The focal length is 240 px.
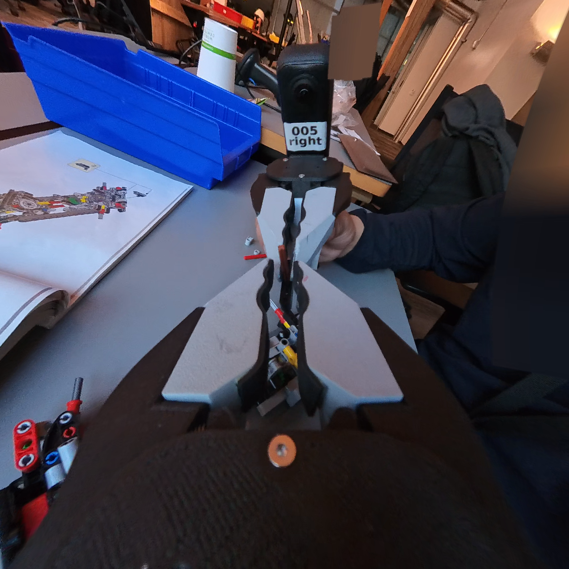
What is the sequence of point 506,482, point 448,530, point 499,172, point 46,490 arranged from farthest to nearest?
1. point 499,172
2. point 506,482
3. point 46,490
4. point 448,530

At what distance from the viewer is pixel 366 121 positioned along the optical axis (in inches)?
123.95

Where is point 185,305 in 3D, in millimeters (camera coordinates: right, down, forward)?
(-96, 20, 233)

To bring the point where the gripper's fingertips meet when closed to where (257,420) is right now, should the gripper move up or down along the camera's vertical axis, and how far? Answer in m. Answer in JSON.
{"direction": "down", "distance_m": 0.121}

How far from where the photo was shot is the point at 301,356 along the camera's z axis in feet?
0.247

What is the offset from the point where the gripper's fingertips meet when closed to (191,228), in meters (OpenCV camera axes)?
(-0.121, -0.057, 0.159)

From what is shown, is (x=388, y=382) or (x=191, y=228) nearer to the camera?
(x=388, y=382)

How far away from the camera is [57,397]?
0.154m

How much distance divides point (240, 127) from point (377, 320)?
0.539m

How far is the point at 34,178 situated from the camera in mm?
269

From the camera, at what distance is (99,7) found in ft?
7.809

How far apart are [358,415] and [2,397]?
212 mm

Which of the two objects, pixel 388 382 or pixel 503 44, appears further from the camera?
pixel 503 44

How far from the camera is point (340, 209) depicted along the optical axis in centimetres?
18.8

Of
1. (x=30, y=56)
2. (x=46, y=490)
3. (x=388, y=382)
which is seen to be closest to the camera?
(x=388, y=382)

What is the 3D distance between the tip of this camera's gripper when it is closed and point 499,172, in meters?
1.160

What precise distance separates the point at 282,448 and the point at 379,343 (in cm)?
4.5

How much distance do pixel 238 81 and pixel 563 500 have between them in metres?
0.957

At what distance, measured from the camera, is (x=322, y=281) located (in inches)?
4.37

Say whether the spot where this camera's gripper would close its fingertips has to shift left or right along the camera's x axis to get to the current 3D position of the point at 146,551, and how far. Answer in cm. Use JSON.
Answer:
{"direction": "left", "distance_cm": 2.2}

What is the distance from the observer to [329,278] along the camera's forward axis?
34.2cm

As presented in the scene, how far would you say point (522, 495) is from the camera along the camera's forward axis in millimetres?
192

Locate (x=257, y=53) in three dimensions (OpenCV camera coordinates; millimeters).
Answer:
(-73, -624, 646)

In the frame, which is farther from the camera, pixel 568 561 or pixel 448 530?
pixel 568 561

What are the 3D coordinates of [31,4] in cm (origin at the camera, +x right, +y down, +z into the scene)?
(-324.5, -359.0, 305.9)

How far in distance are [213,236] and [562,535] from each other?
1.321ft

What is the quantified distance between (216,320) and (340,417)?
2.07 inches
